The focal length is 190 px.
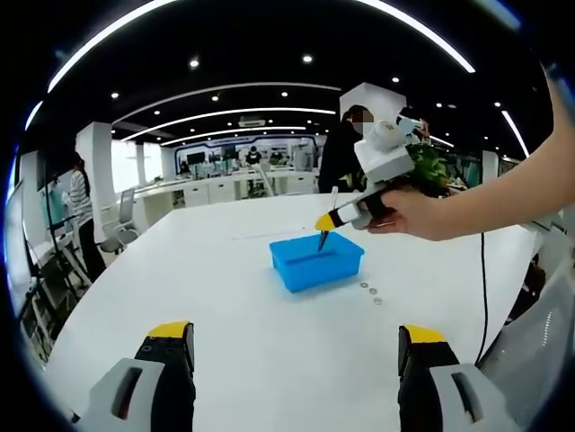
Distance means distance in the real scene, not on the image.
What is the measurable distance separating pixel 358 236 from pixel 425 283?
0.885 ft

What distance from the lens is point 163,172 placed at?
4.784 meters

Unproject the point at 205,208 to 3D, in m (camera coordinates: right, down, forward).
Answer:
(-0.511, -0.139, 0.959)

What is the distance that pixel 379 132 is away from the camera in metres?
0.190

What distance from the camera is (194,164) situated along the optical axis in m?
4.498

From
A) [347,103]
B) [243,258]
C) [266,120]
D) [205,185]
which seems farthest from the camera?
[266,120]

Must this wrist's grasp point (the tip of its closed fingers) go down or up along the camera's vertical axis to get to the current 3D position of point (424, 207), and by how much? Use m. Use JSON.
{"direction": "up", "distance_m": 0.088}

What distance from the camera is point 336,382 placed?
6.63 inches

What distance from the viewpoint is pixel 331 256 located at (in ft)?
1.461

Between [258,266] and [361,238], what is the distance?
31.9cm

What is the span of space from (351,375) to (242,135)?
5.718m

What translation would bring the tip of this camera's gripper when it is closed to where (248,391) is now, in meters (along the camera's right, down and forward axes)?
(-0.060, 0.123, 0.043)

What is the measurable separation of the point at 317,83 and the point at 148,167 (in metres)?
5.274

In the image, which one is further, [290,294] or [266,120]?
[266,120]

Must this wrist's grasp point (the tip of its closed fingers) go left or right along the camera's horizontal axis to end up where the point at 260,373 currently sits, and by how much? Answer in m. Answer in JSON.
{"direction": "left", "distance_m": 0.048}

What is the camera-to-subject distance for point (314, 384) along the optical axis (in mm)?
169

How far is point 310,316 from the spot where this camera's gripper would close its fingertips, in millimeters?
179

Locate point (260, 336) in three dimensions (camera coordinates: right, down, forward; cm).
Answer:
(-5.2, 14.7, 24.1)

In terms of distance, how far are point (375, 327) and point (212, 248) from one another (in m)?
0.452

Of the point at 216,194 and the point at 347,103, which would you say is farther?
the point at 347,103

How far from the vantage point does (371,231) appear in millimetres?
268

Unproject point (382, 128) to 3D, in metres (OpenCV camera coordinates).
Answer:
(0.102, -0.127, 0.188)

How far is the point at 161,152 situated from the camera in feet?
15.469

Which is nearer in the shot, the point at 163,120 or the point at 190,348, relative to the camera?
the point at 190,348

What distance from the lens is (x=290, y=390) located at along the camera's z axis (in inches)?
6.40

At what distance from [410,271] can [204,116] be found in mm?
5287

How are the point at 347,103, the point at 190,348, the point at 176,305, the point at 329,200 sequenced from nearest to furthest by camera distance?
the point at 190,348 → the point at 176,305 → the point at 329,200 → the point at 347,103
